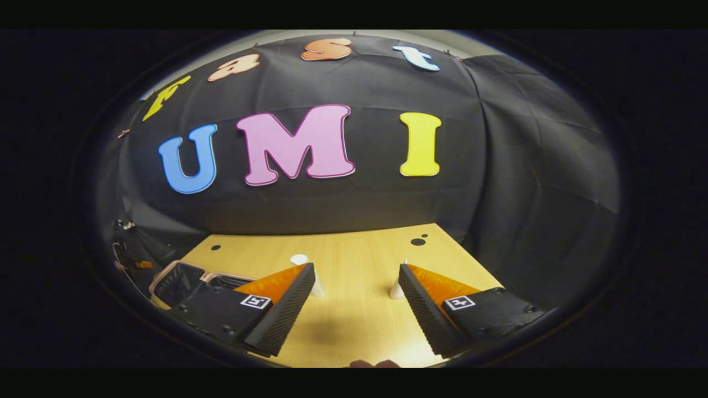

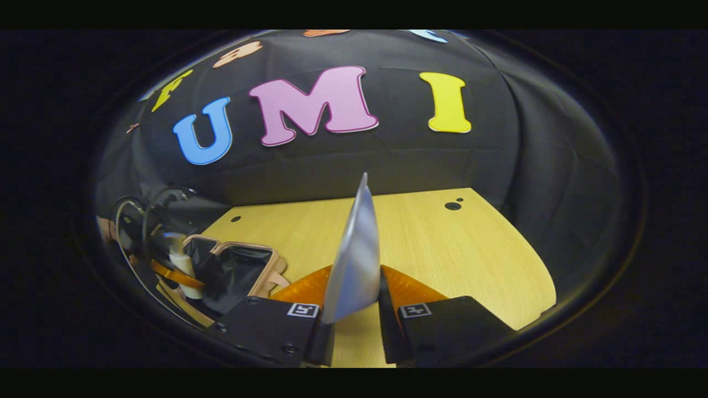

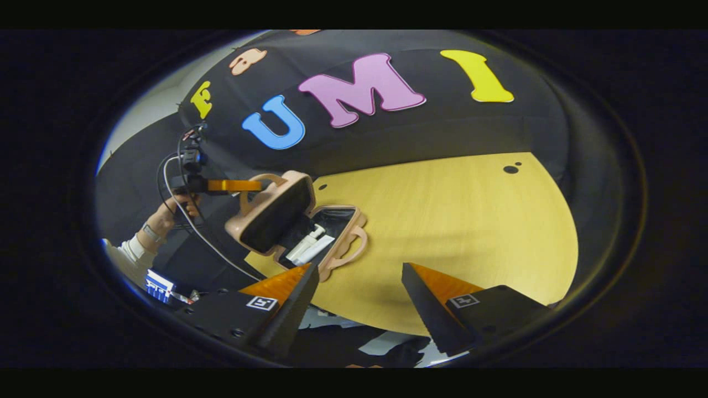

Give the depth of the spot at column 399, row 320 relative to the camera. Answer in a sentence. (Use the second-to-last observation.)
The spot at column 399, row 320 sits 6.4 cm from the camera.
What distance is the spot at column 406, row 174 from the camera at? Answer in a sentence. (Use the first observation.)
The range from the camera to the spot at column 406, row 174 is 58.4 cm.
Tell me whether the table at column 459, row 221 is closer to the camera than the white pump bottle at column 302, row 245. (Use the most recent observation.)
yes
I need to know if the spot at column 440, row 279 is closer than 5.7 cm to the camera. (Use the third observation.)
no
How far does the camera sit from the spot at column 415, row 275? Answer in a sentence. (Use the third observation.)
The spot at column 415, row 275 sits 12.1 cm from the camera.
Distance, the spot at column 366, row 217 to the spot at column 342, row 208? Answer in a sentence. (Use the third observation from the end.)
A string stretched from the spot at column 366, row 217 to the spot at column 342, row 208 would measure 10.1 cm.
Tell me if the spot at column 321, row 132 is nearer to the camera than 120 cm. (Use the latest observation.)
yes
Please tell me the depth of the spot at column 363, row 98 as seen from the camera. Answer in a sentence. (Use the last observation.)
The camera depth at the spot at column 363, row 98 is 46.4 cm.
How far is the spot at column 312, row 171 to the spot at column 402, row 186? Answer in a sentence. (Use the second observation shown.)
Between the spot at column 312, row 171 and the spot at column 402, row 186, the distance is 33.2 cm.
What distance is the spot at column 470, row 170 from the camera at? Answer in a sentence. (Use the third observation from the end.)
Seen from the camera, the spot at column 470, row 170 lies at a depth of 60.0 cm.
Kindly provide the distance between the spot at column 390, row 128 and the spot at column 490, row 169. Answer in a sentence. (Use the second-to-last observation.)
Taking depth into account, the spot at column 390, row 128 and the spot at column 490, row 169 are 48.6 cm apart.
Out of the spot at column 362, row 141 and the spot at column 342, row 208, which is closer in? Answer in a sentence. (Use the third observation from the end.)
Of the spot at column 342, row 208 and the spot at column 362, row 141, the one nearer the lens is the spot at column 362, row 141.
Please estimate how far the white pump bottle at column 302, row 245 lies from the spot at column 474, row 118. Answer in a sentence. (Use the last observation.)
The distance from the white pump bottle at column 302, row 245 to the spot at column 474, row 118 is 80.6 cm.
